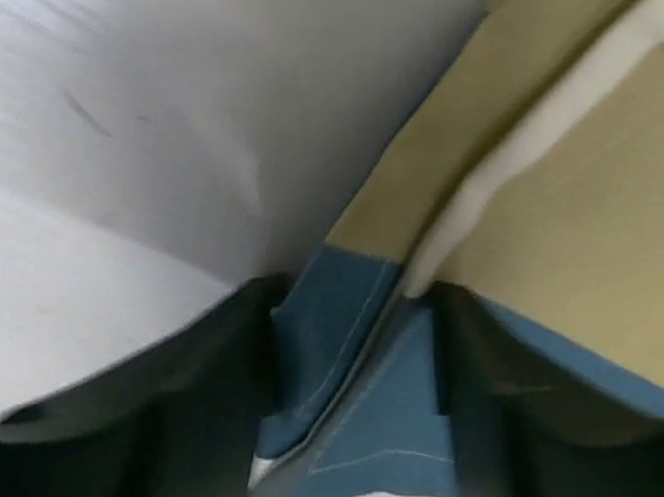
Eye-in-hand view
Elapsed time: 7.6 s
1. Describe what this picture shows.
A close-up of tan and blue fabric with a pale strip along it, between two dark gripper fingers, against a pale background.
2. Please determine whether pixel (308, 399) is closer to the camera than pixel (240, 142). Answer yes or no.
No.
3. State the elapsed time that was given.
7.6 s
4. depth from camera for the point at (348, 350)
(Unit: m) Number only.
0.149
5. Pixel (636, 359) or pixel (382, 68): which one is nearer the camera?
pixel (382, 68)
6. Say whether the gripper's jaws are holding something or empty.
Holding something
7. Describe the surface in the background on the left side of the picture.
A smooth, pale grey-white surface
